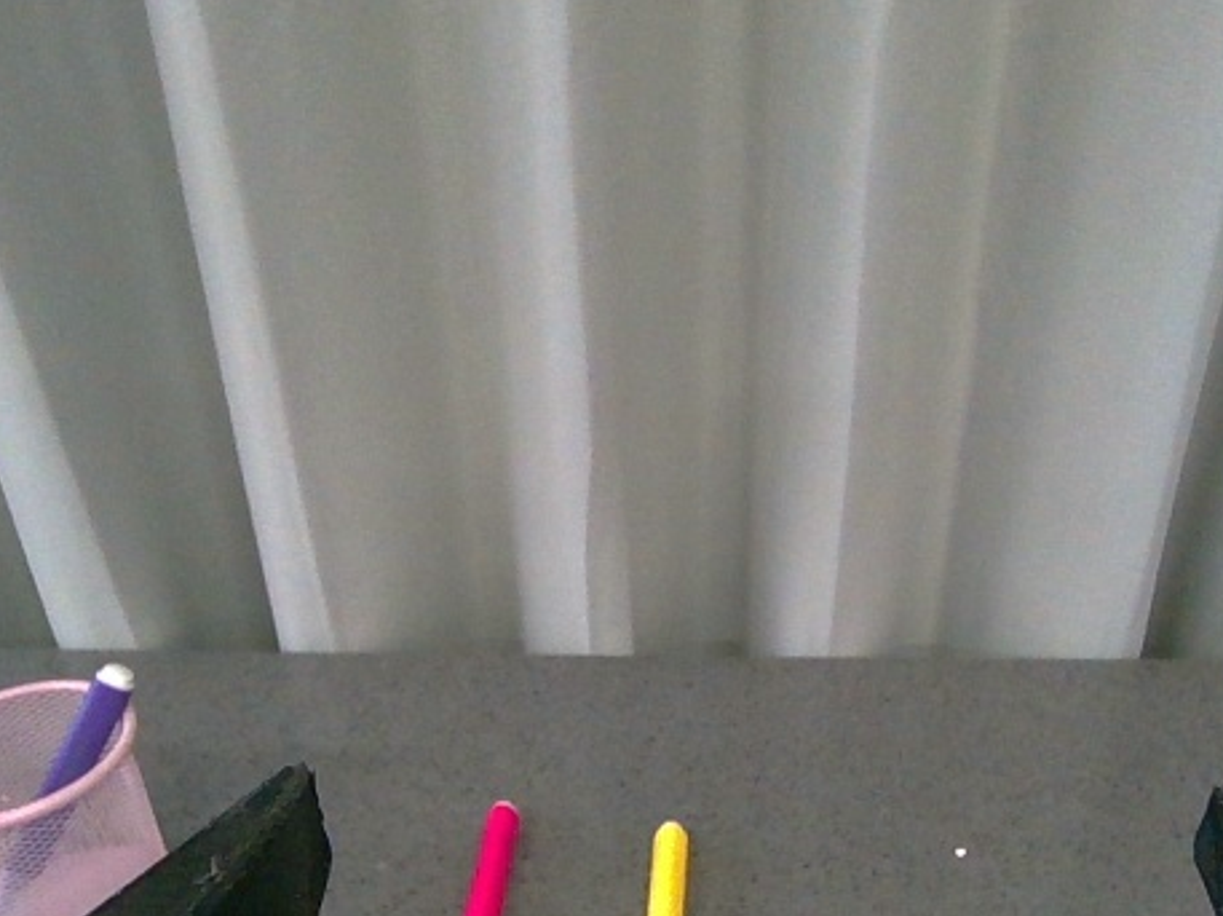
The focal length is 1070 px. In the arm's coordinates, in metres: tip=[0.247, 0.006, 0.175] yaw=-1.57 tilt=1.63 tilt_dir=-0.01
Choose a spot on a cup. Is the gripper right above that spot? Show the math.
Cup: at (25, 823)
Spot straight below the gripper: below the image
Offset right in the image ~ -0.249 m
Offset up in the image ~ 0.228 m
Image right, in the arm's axes = (cos(yaw), sin(yaw)) = (cos(-1.57), sin(-1.57)) = (0.001, -1.000)
Image up, in the arm's axes = (-sin(yaw), cos(yaw)) = (1.000, 0.001)
Move = offset right * image right + offset up * image up = -0.249 * (0.001, -1.000) + 0.228 * (1.000, 0.001) = (0.228, 0.249) m
Target = tip + move = (0.247, 0.006) + (0.228, 0.249) = (0.475, 0.255) m
Length of the move = sqrt(0.228**2 + 0.249**2) = 0.338 m
Lined up (within 0.02 m)? 0.338 >= 0.02, so no
